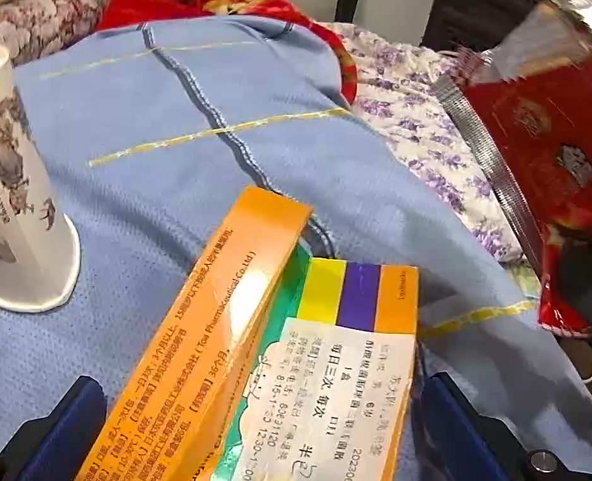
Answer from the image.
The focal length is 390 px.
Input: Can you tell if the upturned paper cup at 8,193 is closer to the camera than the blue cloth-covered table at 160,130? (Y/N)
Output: Y.
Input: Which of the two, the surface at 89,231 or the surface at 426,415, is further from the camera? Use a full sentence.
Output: Between the surface at 89,231 and the surface at 426,415, the one lying at greater depth is the surface at 89,231.
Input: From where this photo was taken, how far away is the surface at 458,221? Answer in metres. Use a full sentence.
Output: The range from the camera to the surface at 458,221 is 0.193 metres.
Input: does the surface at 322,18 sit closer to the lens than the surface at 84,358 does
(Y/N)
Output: N.
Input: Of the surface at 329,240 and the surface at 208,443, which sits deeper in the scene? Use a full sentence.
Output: For the surface at 329,240 versus the surface at 208,443, the deeper object is the surface at 329,240.
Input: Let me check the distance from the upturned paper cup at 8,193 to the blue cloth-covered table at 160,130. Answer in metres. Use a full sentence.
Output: The Euclidean distance from the upturned paper cup at 8,193 to the blue cloth-covered table at 160,130 measures 0.124 metres.
